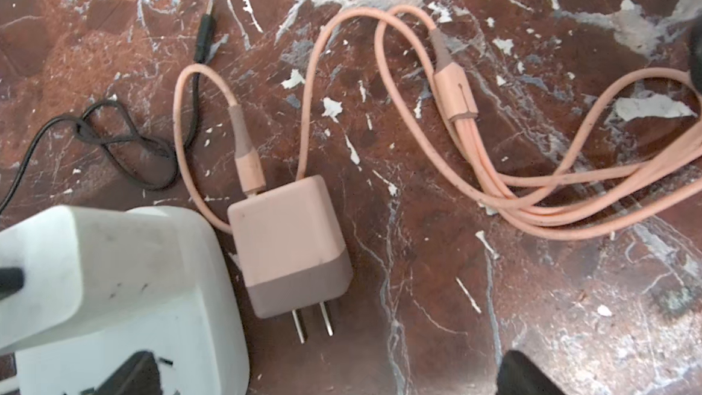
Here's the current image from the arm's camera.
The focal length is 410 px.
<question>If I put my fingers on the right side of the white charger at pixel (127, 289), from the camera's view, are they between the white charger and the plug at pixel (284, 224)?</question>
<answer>yes</answer>
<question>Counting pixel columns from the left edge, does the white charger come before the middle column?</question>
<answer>yes</answer>
